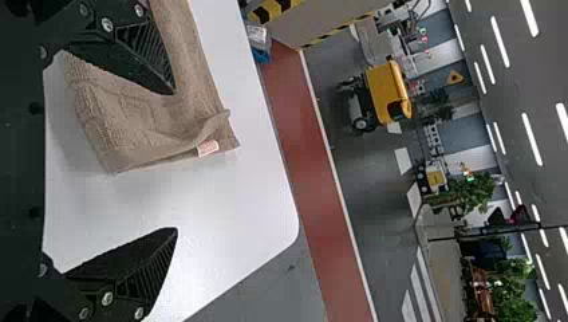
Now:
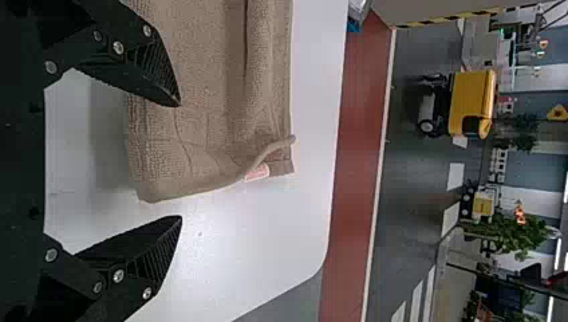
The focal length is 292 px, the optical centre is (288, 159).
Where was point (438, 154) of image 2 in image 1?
[381, 146]
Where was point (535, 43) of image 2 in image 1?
[417, 33]
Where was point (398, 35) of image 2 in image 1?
[305, 54]
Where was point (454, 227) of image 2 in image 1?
[421, 205]
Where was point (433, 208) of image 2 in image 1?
[396, 196]
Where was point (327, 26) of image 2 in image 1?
[229, 33]
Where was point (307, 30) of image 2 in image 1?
[213, 38]
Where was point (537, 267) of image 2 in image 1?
[498, 211]
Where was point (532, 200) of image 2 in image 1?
[471, 158]
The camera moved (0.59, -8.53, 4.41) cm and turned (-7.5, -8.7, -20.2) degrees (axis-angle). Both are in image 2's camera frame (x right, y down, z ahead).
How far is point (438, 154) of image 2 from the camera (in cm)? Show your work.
Match in image 1: (381, 146)
Lens distortion: small
Without the rotation = (381, 146) rotated by (7.5, 8.7, 20.2) degrees = (438, 150)
Parallax in y = 150 - 154 = -4 px, too small to triangulate
Estimated depth ≈ 488.3 cm
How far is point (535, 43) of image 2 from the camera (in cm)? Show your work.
Match in image 1: (417, 33)
Lens distortion: small
Without the rotation = (417, 33) rotated by (7.5, 8.7, 20.2) degrees = (534, 41)
Parallax in y = 41 - 43 = -2 px, too small to triangulate
Estimated depth ≈ 834.8 cm
